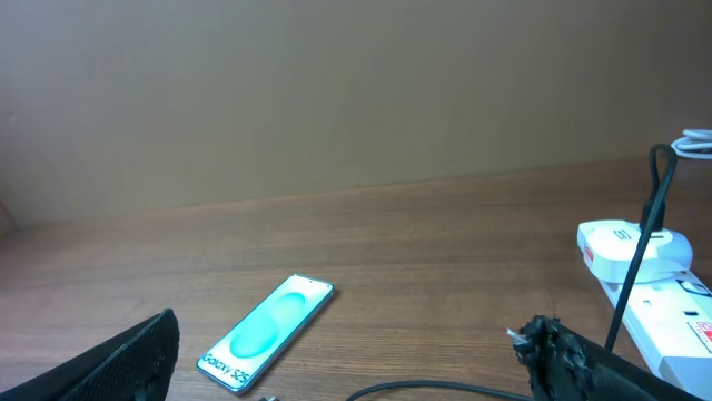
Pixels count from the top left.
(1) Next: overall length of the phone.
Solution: 5.6 in
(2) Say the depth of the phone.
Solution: 13.2 in
